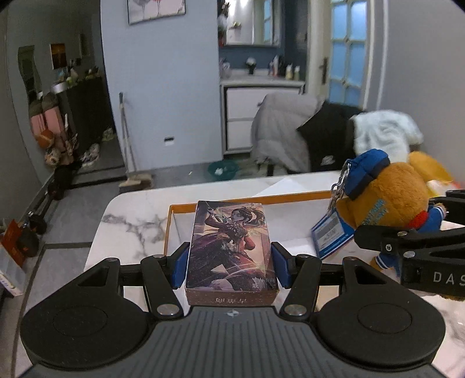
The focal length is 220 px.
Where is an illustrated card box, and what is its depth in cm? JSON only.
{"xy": [230, 247], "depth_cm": 12.4}
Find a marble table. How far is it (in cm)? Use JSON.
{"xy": [130, 227], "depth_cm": 40.4}
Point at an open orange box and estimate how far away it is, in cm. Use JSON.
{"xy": [171, 227], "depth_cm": 27.6}
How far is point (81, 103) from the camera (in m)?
2.021
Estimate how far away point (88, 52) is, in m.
2.265
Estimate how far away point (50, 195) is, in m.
1.515
